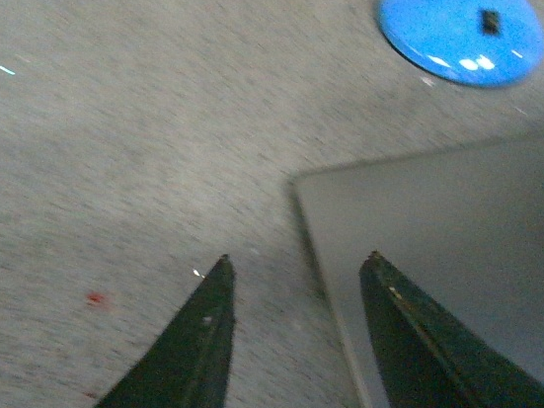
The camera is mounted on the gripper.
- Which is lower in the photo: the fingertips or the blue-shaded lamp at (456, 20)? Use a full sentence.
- In the photo, the fingertips appear lower than the blue-shaded lamp at (456, 20).
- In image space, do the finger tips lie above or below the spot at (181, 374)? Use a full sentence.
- In the 2D image, the finger tips are above the spot at (181, 374).
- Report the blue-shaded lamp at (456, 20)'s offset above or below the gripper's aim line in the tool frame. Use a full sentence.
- In the wrist view, the vertical jog that puts the tool tip in line with the blue-shaded lamp at (456, 20) is 24 millimeters up.
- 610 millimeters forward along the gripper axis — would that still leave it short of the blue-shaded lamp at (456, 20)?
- No.
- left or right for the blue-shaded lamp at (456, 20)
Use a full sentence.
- Measured against the claw, the blue-shaded lamp at (456, 20) lies right.
